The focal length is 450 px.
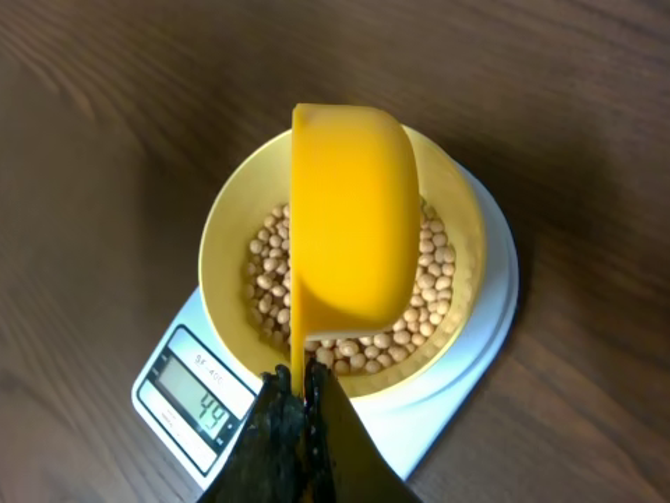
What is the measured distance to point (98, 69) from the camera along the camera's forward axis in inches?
15.05

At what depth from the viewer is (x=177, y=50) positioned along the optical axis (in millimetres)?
360

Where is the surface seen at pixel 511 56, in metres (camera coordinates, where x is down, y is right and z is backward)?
(-0.116, 0.104, -0.280)

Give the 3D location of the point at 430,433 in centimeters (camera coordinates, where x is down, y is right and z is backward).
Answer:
(8.4, 4.3, -21.4)

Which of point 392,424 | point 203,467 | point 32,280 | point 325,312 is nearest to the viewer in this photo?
point 325,312

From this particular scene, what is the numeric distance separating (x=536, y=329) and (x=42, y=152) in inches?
15.87

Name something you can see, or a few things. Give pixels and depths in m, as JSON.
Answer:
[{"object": "bright yellow scoop", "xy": [355, 229], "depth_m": 0.099}, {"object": "beans", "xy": [438, 273], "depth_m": 0.201}, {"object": "bowl", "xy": [218, 241], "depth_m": 0.208}]

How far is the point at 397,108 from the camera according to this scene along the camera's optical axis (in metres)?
0.291

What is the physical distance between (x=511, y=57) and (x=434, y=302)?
0.552 ft

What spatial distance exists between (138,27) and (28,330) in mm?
273

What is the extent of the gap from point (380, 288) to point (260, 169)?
130mm

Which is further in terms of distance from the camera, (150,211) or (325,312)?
(150,211)

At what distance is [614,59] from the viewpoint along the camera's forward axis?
26.4 cm

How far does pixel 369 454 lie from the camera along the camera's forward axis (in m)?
0.065

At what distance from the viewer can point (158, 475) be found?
266 millimetres

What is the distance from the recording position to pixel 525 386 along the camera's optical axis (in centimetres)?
23.0

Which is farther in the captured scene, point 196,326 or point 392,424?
point 196,326

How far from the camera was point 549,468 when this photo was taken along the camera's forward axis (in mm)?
219
